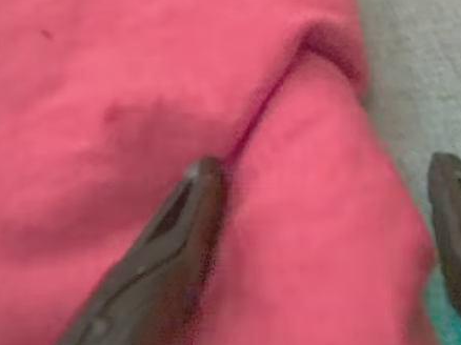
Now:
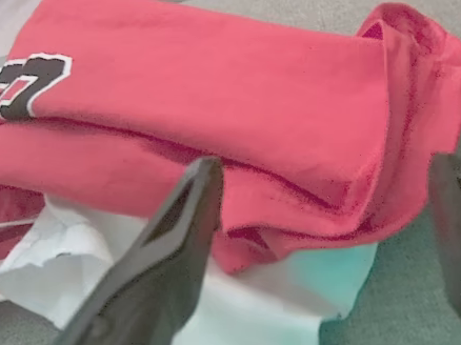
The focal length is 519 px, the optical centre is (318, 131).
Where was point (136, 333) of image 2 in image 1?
on the gripper
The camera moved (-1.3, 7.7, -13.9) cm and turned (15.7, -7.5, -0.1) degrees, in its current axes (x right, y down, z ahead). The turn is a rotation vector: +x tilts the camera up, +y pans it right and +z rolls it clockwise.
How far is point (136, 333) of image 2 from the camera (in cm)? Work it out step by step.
In image 1: it moves with the camera, so can't triangulate
Depth ≈ 7.1 cm
